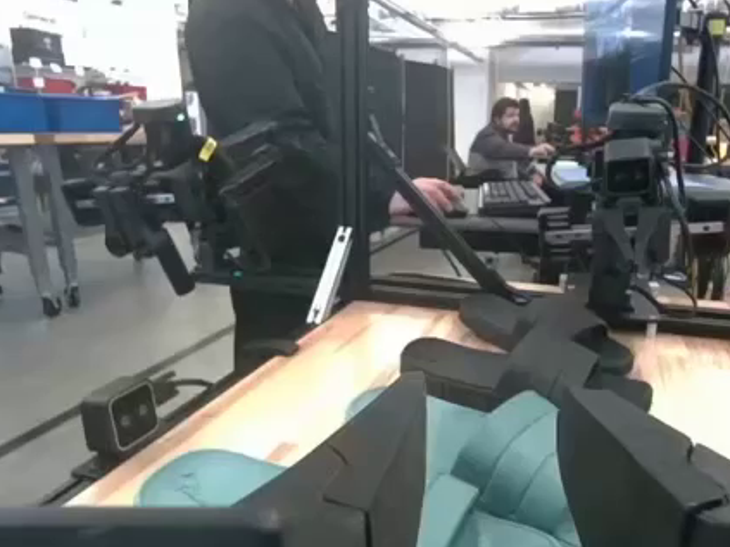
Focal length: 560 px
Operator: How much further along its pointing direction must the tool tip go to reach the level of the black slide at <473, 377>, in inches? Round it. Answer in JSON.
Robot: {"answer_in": 15}
